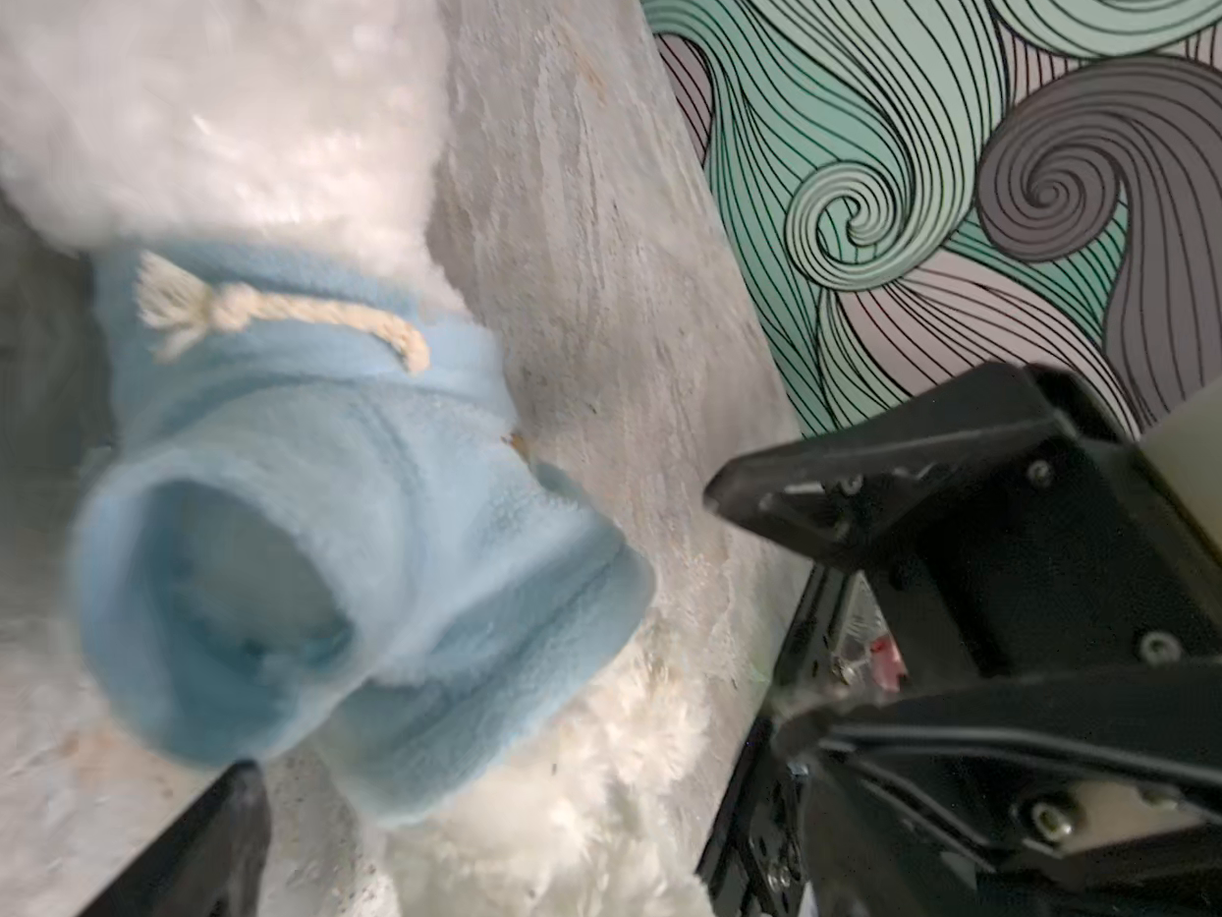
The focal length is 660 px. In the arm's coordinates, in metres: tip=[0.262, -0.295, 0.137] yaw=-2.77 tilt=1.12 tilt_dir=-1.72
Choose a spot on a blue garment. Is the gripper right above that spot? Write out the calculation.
Blue garment: at (369, 588)
Where the gripper would land: (174, 770)
Offset right in the image ≈ -0.018 m, ignoring height (the point only appears right of the landing spot because of the viewpoint)
Offset up in the image ≈ 0.028 m
Image right, in the arm's axes = (cos(yaw), sin(yaw)) = (cos(-2.77), sin(-2.77)) = (-0.932, -0.363)
Image up, in the arm's axes = (-sin(yaw), cos(yaw)) = (0.363, -0.932)
Move = offset right × image right + offset up × image up = -0.018 × (-0.932, -0.363) + 0.028 × (0.363, -0.932) = (0.027, -0.020) m
Goal = tip + move = (0.262, -0.295) + (0.027, -0.020) = (0.289, -0.315) m
Length of the move = √(0.027² + (-0.020)²) = 0.034 m
Lined up (within 0.02 m)? 0.034 ≥ 0.02, so no
